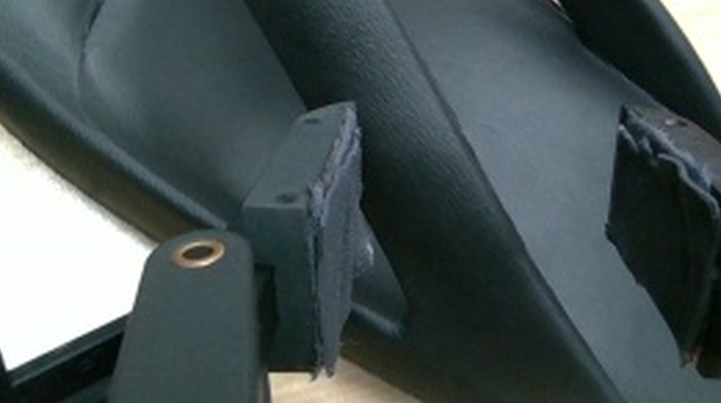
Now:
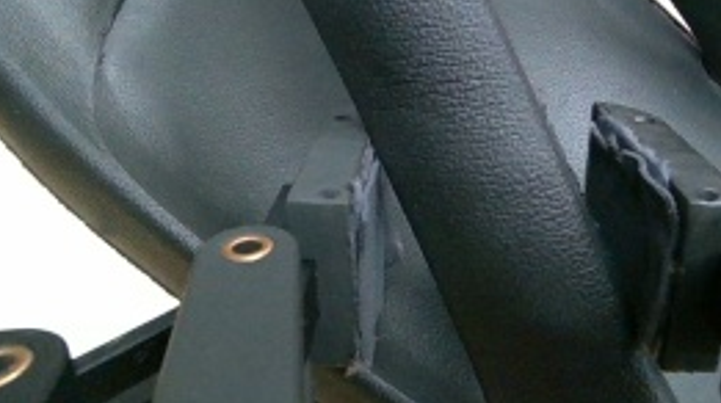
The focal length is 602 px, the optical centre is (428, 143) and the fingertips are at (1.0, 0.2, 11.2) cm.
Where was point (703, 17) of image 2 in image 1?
[572, 0]
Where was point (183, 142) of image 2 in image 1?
[158, 120]
